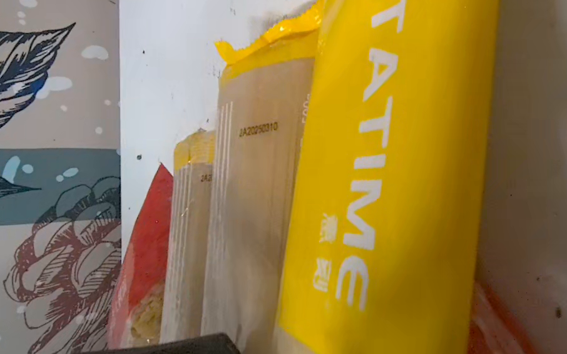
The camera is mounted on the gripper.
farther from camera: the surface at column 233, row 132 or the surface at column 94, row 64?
surface at column 94, row 64

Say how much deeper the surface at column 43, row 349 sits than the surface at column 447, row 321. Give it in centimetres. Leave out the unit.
53.1

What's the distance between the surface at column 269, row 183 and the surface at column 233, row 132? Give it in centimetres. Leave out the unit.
4.0

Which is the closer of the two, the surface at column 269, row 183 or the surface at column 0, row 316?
surface at column 269, row 183

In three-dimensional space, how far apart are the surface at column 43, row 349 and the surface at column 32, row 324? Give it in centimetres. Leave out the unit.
3.4

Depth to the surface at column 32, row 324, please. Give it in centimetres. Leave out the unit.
61.1

